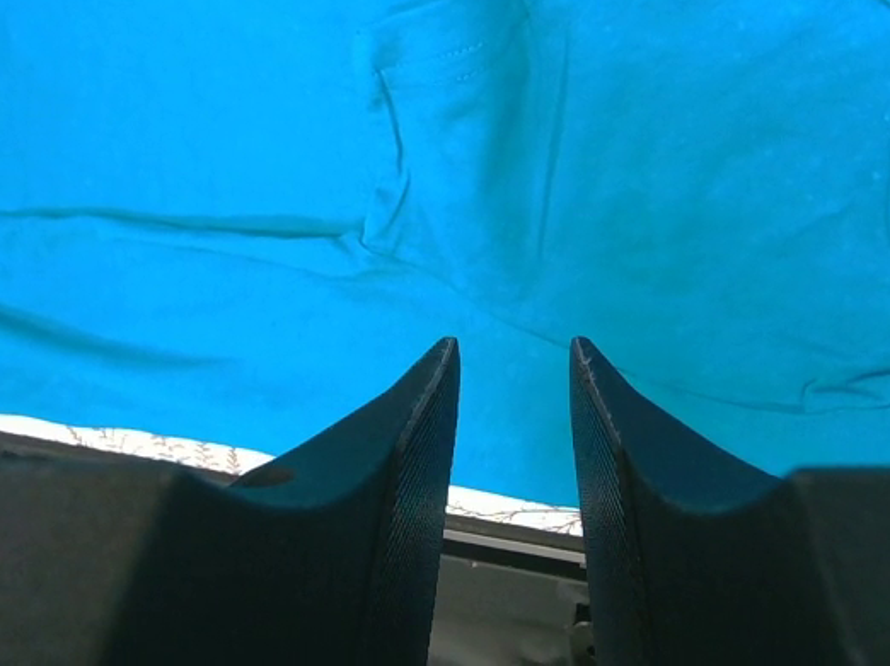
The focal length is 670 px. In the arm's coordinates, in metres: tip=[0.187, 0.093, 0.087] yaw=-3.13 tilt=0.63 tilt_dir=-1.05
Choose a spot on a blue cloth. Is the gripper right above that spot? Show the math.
Blue cloth: pixel (725, 128)
Where the gripper would land: (595, 251)
Gap right in the image ≈ 0.036 m
Gap up in the image ≈ 0.041 m
Image right, in the arm's axes = (cos(yaw), sin(yaw)) = (cos(-3.13), sin(-3.13)) = (-1.000, -0.012)
Image up, in the arm's axes = (-sin(yaw), cos(yaw)) = (0.012, -1.000)
Move = gap right · image right + gap up · image up = 0.036 · (-1.000, -0.012) + 0.041 · (0.012, -1.000) = (-0.036, -0.041) m
Goal = tip + move = (0.187, 0.093) + (-0.036, -0.041) = (0.151, 0.052) m
Distance to move = √((-0.036)² + (-0.041)²) = 0.055 m
Lined up (within 0.02 m)? 0.055 ≥ 0.02, so no
